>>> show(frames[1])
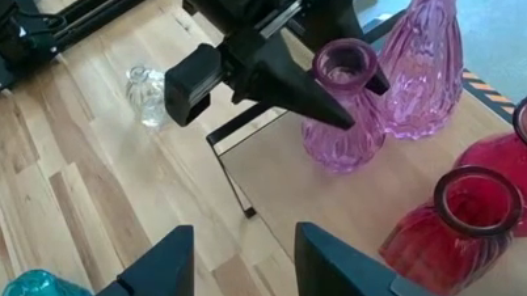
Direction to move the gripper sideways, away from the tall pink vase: left.
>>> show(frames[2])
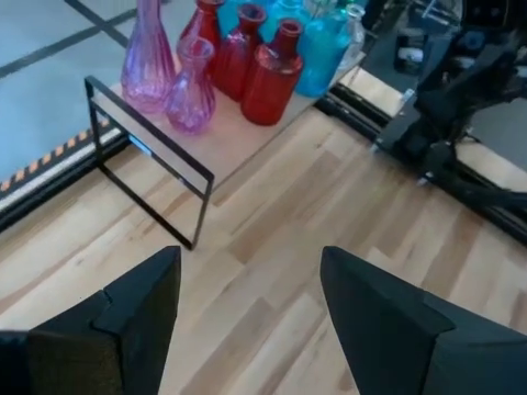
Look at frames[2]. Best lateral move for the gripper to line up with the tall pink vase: left.
